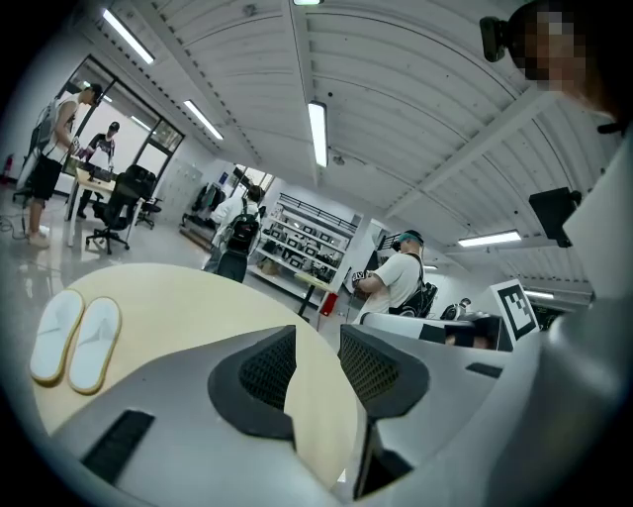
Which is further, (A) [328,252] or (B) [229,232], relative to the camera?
(A) [328,252]

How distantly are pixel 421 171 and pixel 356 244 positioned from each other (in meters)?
2.18

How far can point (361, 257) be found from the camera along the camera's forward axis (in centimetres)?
556.7

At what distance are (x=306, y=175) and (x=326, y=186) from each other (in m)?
0.65

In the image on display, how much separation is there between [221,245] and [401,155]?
8.779 feet

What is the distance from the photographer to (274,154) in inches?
132.47

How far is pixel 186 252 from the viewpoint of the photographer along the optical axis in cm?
260.0

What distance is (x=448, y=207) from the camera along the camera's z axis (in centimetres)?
215.0

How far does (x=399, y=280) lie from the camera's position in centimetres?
93.6

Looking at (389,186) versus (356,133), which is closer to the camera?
(356,133)

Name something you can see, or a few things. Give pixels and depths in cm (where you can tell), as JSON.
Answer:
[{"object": "table", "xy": [198, 292], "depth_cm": 55.1}, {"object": "slippers", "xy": [94, 345]}]

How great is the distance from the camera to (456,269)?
389.0cm

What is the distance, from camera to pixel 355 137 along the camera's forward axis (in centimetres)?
186.9

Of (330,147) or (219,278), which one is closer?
(219,278)

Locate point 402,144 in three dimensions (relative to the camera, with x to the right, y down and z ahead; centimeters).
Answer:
(113.5, -146.0, 158.4)

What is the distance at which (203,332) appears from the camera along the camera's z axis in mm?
382

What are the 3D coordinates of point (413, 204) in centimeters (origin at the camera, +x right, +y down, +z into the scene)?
(201.7, -101.7, 273.1)

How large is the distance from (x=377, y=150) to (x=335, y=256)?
236.8 cm
